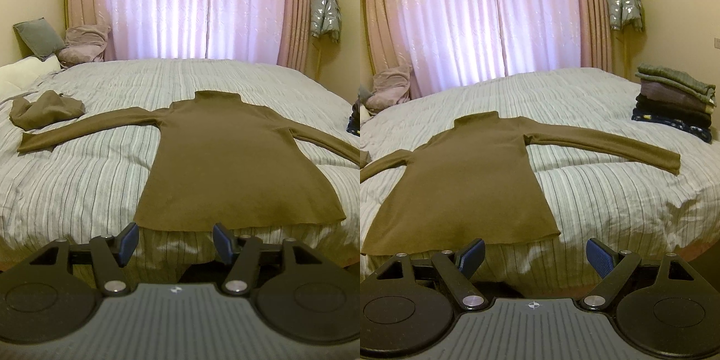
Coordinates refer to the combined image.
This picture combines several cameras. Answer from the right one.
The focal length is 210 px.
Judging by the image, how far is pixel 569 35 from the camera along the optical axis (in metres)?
1.734

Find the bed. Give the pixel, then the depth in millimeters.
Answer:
(617, 194), 349 millimeters

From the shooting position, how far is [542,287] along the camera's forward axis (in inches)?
13.80

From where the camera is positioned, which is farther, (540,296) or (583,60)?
(583,60)

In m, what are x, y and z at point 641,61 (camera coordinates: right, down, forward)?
(1.111, -1.316, 1.794)

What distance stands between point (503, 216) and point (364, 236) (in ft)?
1.070

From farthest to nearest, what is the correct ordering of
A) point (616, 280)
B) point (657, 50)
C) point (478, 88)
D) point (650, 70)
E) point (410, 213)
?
point (657, 50) > point (478, 88) > point (650, 70) > point (410, 213) > point (616, 280)

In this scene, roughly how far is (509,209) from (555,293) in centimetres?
19.6

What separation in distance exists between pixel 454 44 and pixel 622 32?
178.2 centimetres

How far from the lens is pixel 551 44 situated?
1787mm

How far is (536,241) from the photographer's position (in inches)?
12.19

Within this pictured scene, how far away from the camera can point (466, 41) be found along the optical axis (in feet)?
5.309

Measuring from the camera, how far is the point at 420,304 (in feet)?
0.157

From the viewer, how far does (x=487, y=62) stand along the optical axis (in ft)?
5.915

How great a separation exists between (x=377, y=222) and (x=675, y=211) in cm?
62.2

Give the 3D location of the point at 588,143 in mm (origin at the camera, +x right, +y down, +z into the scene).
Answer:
(117, -88, 483)

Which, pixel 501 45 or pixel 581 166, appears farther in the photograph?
pixel 501 45

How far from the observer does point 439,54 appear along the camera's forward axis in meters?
1.621
